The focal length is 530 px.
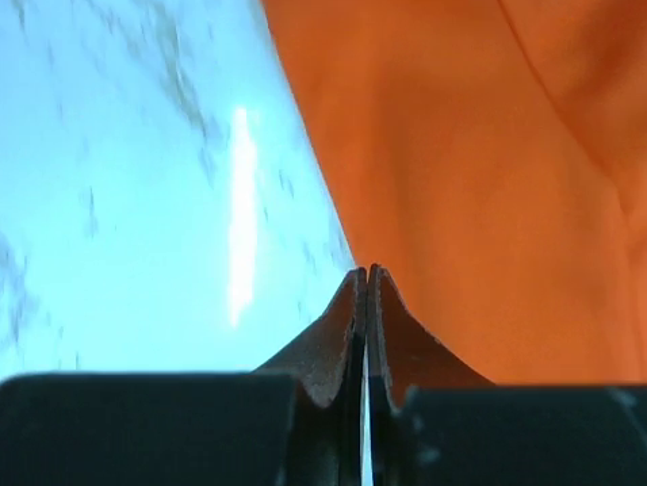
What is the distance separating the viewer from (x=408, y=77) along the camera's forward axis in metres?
0.19

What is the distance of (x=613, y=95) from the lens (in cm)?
18.8

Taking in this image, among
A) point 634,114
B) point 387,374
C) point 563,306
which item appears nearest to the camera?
point 387,374

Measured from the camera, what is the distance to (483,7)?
7.24 inches

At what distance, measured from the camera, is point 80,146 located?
0.21 meters

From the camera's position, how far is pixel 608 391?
32 millimetres

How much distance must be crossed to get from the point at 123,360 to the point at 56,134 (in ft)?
0.33

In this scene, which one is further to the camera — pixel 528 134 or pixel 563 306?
pixel 563 306

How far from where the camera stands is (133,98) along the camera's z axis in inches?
7.97

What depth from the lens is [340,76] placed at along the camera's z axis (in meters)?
0.19

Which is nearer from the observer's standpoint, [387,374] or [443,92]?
[387,374]

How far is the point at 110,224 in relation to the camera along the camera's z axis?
22.1 centimetres

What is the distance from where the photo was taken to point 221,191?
213mm

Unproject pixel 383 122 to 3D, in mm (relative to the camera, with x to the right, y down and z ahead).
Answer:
(23, -45, 197)

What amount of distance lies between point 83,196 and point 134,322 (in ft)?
0.19

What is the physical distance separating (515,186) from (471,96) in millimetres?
40

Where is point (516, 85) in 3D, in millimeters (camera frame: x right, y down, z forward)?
(73, -59, 192)

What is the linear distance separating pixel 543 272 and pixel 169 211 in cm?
15.4

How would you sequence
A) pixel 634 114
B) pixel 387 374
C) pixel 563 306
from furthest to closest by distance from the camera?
pixel 563 306 → pixel 634 114 → pixel 387 374

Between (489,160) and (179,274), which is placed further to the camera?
(179,274)

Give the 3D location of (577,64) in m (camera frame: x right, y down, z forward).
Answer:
(0.096, -0.067, 0.188)

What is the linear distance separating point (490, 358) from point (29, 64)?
0.703 ft

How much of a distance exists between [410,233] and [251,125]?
75mm
